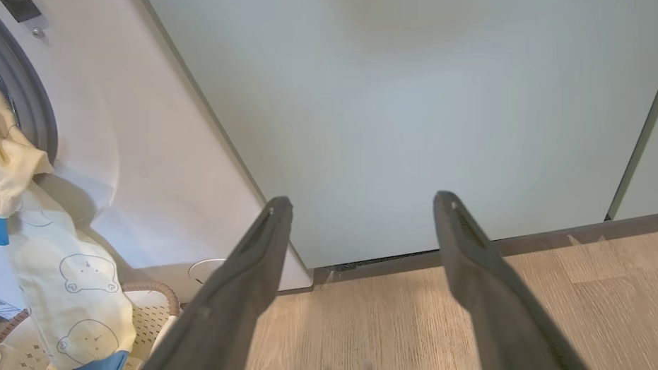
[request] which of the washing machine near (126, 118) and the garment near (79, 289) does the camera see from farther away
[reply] The garment
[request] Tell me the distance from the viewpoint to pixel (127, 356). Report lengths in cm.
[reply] 53.5 centimetres
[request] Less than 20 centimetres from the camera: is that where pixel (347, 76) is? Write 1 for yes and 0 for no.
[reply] 0
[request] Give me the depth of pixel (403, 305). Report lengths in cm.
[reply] 51.9 centimetres
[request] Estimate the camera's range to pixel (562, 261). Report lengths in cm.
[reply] 49.7 centimetres
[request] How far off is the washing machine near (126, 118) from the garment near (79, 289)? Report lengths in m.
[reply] 0.274 metres
